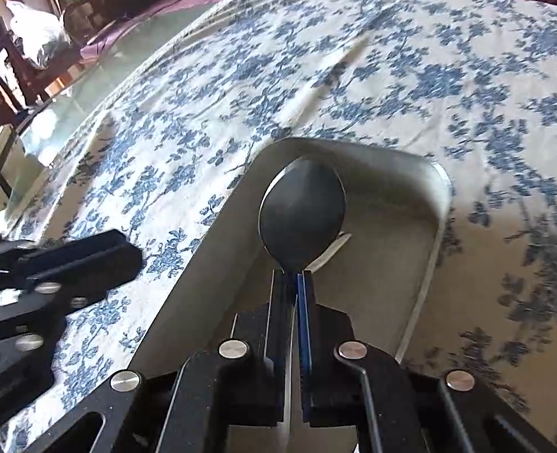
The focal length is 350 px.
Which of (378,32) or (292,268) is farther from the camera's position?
(378,32)

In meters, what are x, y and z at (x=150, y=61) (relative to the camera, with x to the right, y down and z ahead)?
(-0.230, -0.285, 0.527)

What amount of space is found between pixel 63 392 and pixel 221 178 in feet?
0.775

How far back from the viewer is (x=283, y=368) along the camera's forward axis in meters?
0.079

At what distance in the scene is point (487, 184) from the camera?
0.214m

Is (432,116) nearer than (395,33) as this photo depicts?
Yes

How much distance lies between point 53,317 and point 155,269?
6.64 inches

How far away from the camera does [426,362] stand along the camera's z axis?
16.9cm

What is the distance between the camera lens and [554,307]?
15.5 cm

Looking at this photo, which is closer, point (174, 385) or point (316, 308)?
point (174, 385)

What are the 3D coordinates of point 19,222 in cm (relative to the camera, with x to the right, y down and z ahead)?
(-36.1, 0.4, 38.1)

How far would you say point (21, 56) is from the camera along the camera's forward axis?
1.159m

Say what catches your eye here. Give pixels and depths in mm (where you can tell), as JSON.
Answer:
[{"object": "metal spoon", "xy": [302, 214], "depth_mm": 131}, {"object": "tray", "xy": [427, 267]}]

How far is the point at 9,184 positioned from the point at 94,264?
1.648 feet

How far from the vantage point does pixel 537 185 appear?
199 millimetres

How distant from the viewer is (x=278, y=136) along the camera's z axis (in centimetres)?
30.2

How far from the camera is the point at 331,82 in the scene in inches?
13.02

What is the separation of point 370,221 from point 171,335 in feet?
0.474
